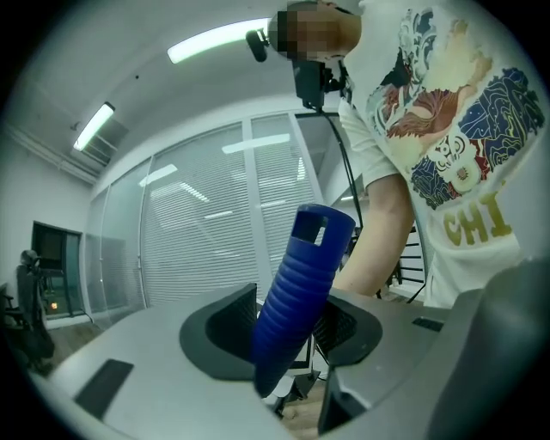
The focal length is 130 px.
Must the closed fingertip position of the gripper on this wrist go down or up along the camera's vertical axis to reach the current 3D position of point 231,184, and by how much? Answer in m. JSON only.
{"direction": "up", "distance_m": 0.377}

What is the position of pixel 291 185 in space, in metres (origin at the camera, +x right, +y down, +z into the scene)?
(0.106, -0.300, 1.028)

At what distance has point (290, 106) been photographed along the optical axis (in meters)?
1.173

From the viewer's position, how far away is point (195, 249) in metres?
0.974

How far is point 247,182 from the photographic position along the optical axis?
3.420 feet

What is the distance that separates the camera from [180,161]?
1.132m

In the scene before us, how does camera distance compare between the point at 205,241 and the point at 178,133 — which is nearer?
the point at 205,241

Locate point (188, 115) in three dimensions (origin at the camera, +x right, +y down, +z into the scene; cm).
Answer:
(-120.4, -142.7, 123.8)

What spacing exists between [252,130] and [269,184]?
656 mm

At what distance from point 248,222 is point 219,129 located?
110.2 cm

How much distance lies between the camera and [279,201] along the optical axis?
1.011m

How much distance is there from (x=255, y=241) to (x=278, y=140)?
943mm

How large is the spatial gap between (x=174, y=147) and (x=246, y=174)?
1097mm

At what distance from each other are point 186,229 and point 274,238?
79.2 cm

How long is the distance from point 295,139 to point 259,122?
440 mm

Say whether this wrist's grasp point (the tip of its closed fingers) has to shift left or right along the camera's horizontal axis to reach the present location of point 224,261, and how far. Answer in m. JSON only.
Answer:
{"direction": "left", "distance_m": 0.430}

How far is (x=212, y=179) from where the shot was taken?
1.069m

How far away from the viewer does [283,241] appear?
963 millimetres

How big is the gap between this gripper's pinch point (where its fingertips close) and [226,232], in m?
0.974

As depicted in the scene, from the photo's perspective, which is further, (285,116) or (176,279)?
(285,116)

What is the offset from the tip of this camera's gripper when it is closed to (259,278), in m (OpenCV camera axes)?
(-0.148, 0.372, 0.811)

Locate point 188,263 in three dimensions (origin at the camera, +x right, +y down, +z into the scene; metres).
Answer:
(-0.771, 0.355, 0.956)

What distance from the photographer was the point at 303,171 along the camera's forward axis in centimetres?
104.4

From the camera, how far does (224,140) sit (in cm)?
113.5
